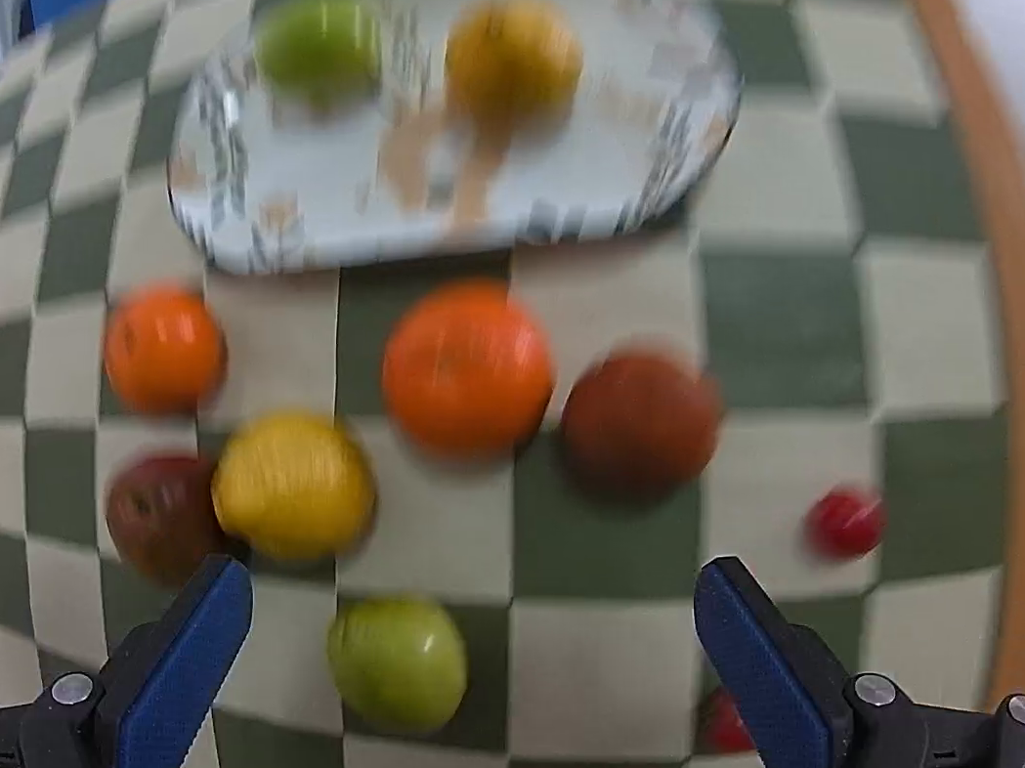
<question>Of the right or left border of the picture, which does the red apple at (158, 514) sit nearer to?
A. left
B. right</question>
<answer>A</answer>
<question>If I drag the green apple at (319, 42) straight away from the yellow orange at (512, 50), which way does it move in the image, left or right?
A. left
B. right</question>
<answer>A</answer>
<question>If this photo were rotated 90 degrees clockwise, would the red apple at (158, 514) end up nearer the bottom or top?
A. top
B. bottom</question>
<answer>A</answer>
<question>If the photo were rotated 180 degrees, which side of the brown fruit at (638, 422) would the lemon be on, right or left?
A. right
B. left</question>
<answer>A</answer>
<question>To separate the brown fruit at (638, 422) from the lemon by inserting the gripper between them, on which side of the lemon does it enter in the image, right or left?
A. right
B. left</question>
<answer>A</answer>
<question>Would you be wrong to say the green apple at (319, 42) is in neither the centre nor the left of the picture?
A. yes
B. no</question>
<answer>A</answer>
